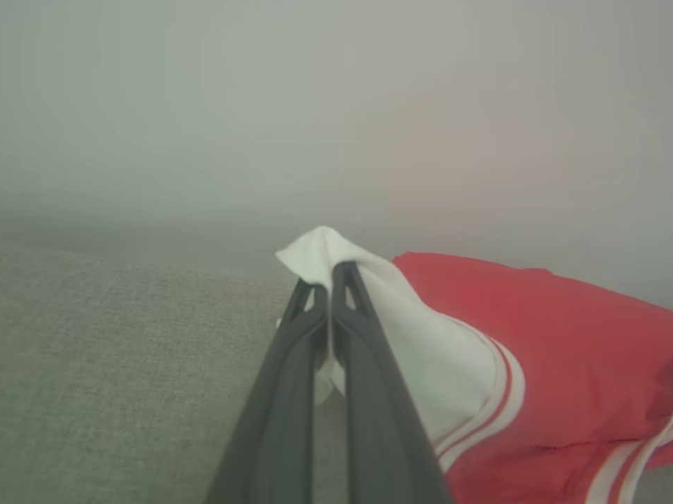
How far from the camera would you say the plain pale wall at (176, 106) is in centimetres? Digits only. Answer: 28.3
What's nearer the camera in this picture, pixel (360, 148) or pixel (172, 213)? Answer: pixel (360, 148)
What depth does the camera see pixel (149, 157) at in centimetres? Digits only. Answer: 31.9
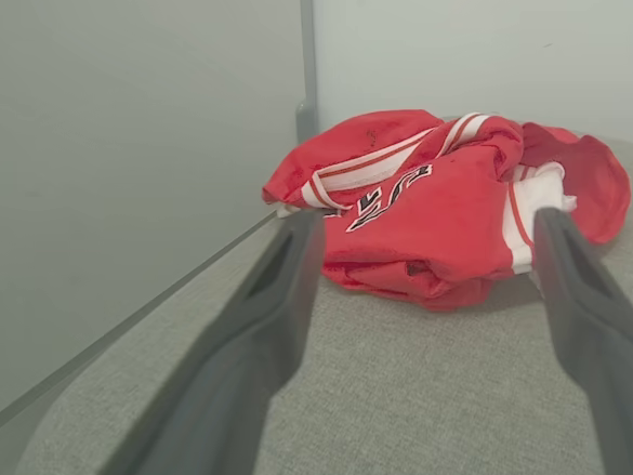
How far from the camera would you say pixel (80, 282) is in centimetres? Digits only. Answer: 72.7
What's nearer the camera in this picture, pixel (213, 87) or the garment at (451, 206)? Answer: garment at (451, 206)
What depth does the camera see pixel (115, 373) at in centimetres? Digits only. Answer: 33.2
